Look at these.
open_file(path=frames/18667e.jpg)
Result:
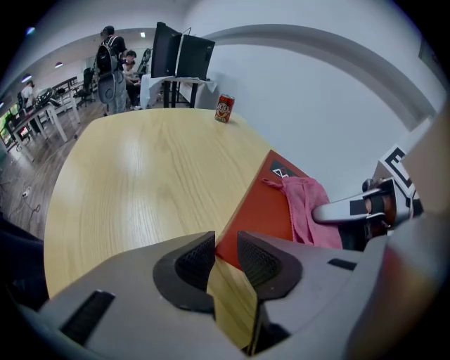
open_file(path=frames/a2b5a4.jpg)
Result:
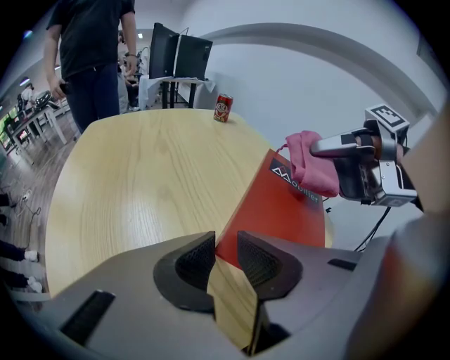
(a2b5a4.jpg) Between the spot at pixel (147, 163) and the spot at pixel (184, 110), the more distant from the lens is the spot at pixel (184, 110).
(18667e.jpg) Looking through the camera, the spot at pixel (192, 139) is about 242 mm away.
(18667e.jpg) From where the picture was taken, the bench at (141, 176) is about 146 mm away.
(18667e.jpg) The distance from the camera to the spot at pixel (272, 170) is 197 mm.
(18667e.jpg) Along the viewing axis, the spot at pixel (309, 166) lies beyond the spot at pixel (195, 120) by 372 mm.
